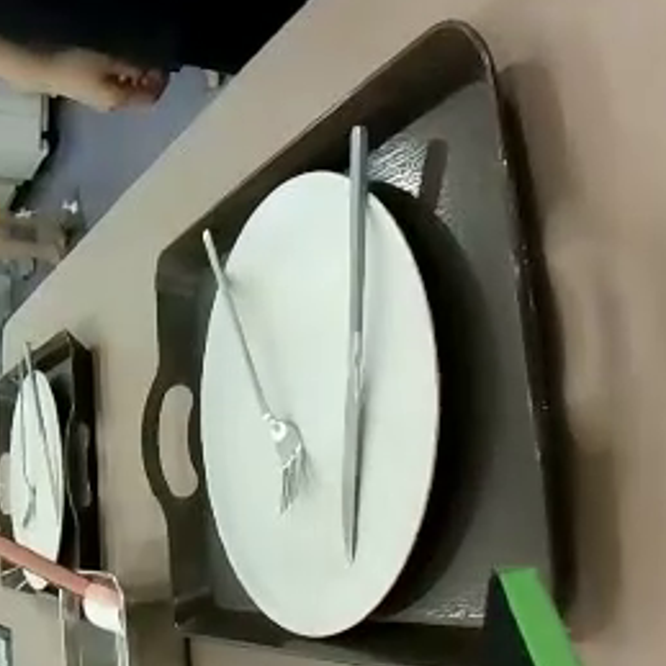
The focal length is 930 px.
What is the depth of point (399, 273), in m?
0.45
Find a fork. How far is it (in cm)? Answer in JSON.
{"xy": [284, 435], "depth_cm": 55.0}
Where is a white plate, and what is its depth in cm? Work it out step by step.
Pixel: (289, 255)
Edges: (320, 173), (320, 636)
Size in the image = 636 − 173 = 463 px
True size ≈ 25.6 cm
Depth = focal length × true size ÷ size in the image = 930 × 25.6 ÷ 463 = 51.4 cm
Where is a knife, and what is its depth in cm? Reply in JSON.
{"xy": [358, 137], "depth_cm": 46.4}
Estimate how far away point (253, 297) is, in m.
0.59
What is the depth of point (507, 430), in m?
0.40
